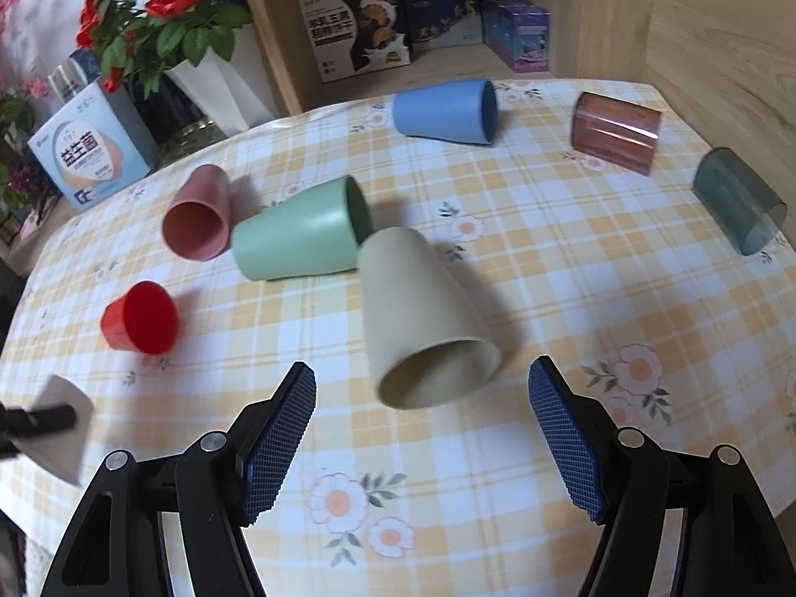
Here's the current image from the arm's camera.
In the frame, the beige cup at (446,328) relative to the green cup at (314,233) is on the right.
In this shot, the vertical image direction of the beige cup at (446,328) with respect to the green cup at (314,233) is down.
